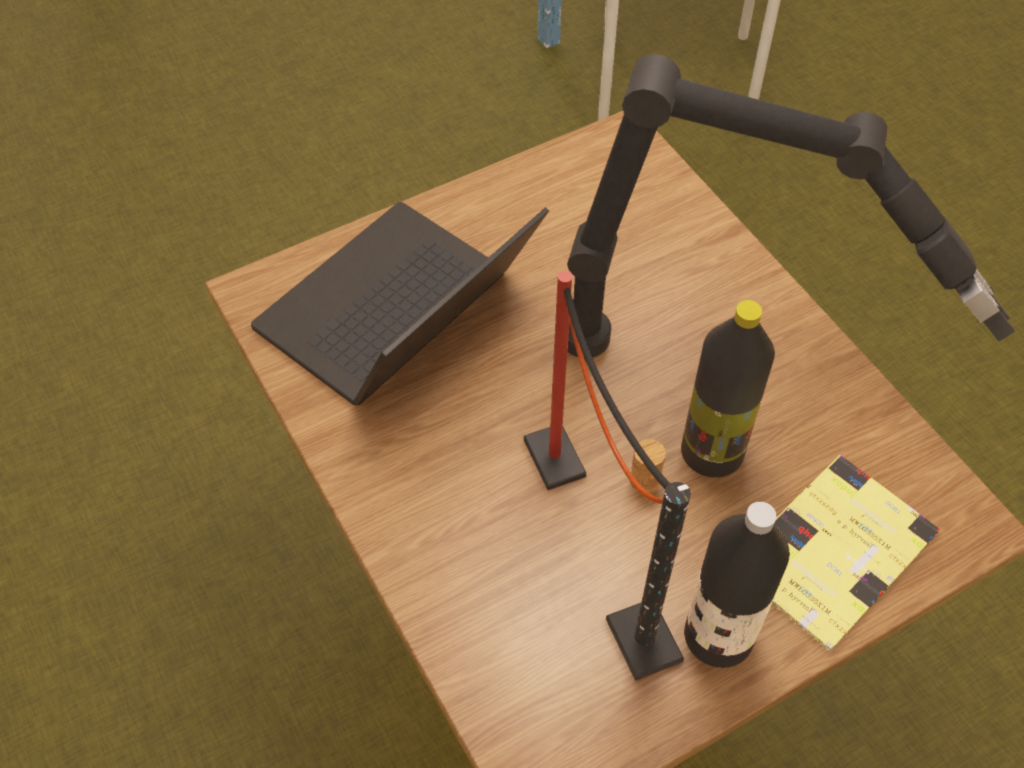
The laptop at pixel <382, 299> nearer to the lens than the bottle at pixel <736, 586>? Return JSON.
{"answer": false}
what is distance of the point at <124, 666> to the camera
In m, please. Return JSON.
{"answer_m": 2.32}
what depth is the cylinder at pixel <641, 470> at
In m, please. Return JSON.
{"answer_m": 1.58}
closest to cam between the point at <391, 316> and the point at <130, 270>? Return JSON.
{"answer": "point at <391, 316>"}
